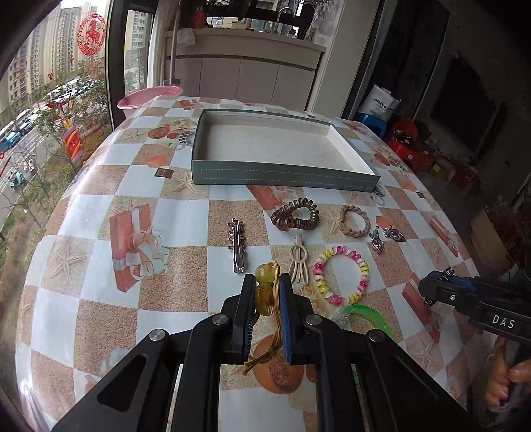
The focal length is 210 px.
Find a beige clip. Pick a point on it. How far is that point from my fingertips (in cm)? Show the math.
Where the fingertips would meet: pixel (267, 280), depth: about 13.1 cm
Beige clip: pixel (299, 261), depth: about 19.8 cm
Forward = object depth - fingertip depth = 19.8 - 13.1 = 6.7 cm
Right of the fingertips: about 3.1 cm
Down from the fingertips: about -0.1 cm
Total distance = sqrt(forward^2 + right^2 + down^2) = sqrt(6.7^2 + 3.1^2 + (-0.1)^2) = 7.4 cm
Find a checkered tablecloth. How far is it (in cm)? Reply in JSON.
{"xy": [99, 186], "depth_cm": 20.0}
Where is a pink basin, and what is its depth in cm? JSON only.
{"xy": [149, 96], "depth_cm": 94.4}
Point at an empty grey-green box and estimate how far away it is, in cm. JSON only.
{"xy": [282, 176], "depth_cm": 26.5}
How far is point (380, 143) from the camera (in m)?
0.517
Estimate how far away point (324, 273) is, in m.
0.200
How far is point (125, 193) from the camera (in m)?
0.207
